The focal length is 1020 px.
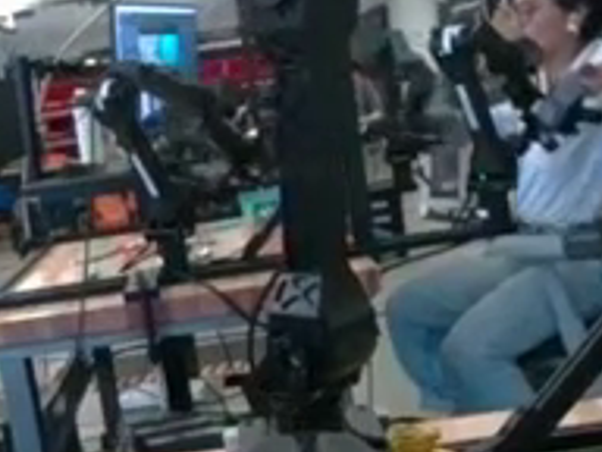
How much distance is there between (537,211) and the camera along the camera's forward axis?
2108 millimetres

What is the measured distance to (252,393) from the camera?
0.779m

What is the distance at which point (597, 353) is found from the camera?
2.504 feet

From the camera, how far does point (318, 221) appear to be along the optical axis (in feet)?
2.403

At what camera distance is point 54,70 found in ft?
11.241

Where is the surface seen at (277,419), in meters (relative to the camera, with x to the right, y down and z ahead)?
(-0.019, 0.148, 0.771)

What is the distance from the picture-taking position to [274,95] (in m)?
0.731

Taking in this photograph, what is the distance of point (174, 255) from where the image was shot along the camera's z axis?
188.4 cm

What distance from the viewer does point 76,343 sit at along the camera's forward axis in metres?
1.800

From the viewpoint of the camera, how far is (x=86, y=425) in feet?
8.430
